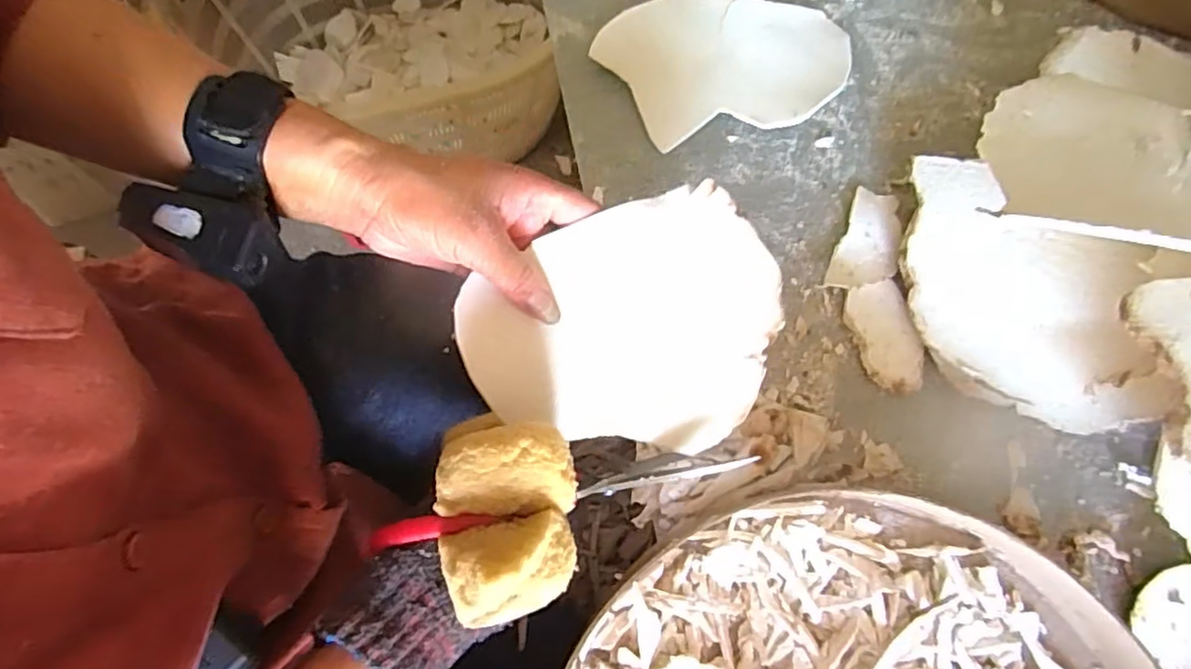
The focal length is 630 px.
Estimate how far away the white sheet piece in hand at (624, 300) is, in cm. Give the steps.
Opposite edges: (453, 316), (783, 316)
Real size ~ 17.0 cm
Size in the image = 783 - 453 = 330 px
Distance = focal length * real size / size in the image = 630 * 17.0 / 330 = 32.5 cm
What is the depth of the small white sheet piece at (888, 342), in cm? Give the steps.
Opposite edges: (863, 284), (907, 392)
Real size ~ 7.3 cm
Size in the image = sqrt((907 - 863)**2 + (392 - 284)**2) = 117 px
Distance = focal length * real size / size in the image = 630 * 7.3 / 117 = 39.3 cm
